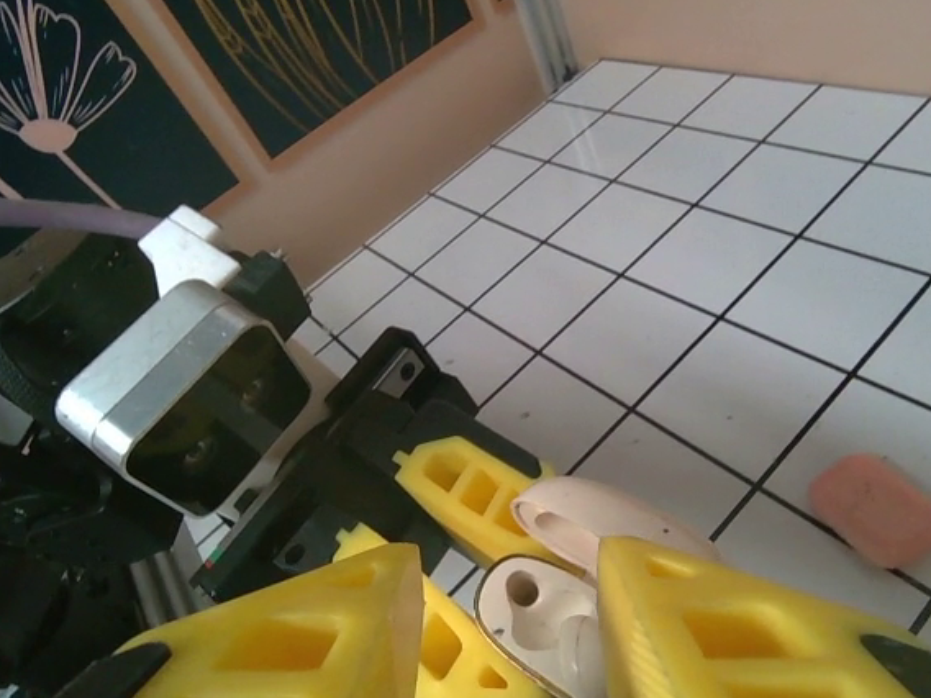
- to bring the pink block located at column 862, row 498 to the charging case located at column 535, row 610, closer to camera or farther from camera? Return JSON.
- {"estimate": "closer"}
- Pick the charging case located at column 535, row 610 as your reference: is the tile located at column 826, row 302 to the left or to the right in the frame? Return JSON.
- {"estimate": "right"}
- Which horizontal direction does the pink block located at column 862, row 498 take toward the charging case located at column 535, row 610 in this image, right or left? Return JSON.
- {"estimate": "left"}
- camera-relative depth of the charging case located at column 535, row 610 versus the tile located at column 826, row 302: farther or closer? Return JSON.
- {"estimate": "closer"}
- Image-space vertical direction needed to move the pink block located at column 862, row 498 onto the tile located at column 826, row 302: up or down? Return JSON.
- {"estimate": "up"}
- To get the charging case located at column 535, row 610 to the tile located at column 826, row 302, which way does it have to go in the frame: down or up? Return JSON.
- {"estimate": "up"}
